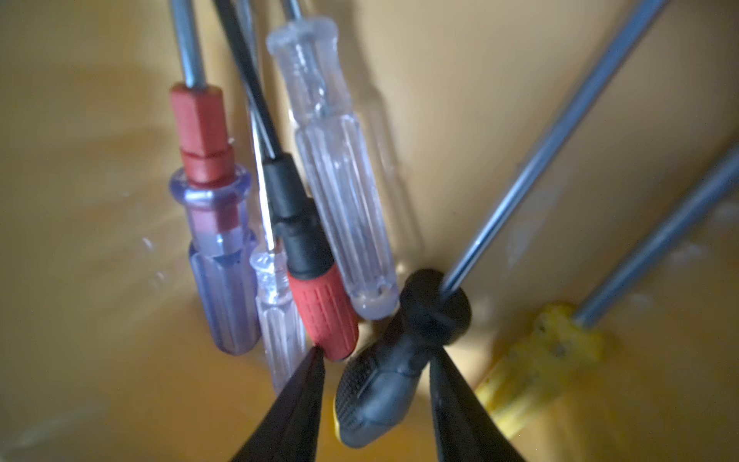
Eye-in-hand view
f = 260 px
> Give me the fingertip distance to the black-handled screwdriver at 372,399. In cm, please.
Roughly 0.8 cm.
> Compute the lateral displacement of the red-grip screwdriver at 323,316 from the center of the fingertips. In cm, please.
1.6 cm left.
